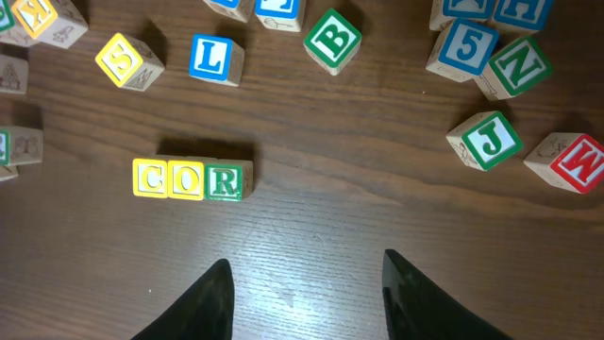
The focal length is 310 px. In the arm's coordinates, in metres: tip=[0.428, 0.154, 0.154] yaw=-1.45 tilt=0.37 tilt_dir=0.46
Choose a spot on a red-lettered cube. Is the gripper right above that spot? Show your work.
Red-lettered cube: at (576, 161)
Where the gripper would land: (324, 196)
Error right in the image ~ 0.164 m
Error up in the image ~ 0.033 m
Image right, in the arm's axes = (cos(yaw), sin(yaw)) = (cos(-1.45), sin(-1.45)) = (0.121, -0.993)
Image up, in the arm's axes = (-sin(yaw), cos(yaw)) = (0.993, 0.121)
Move = error right * image right + error up * image up = 0.164 * (0.121, -0.993) + 0.033 * (0.993, 0.121) = (0.053, -0.159) m
New position = tip + move = (0.428, 0.154) + (0.053, -0.159) = (0.481, -0.005) m
Length of the move = sqrt(0.053**2 + (-0.159)**2) = 0.168 m
Lined up (within 0.02 m)? 0.168 >= 0.02, so no
